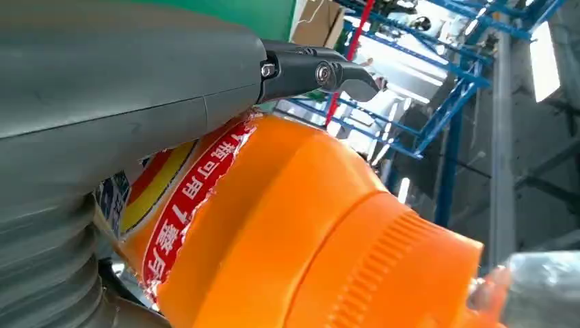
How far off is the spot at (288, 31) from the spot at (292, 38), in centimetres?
Looks like 5.6 cm.
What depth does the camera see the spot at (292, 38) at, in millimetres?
That's 1008 mm.
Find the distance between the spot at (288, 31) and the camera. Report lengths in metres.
Maybe 0.954 m.
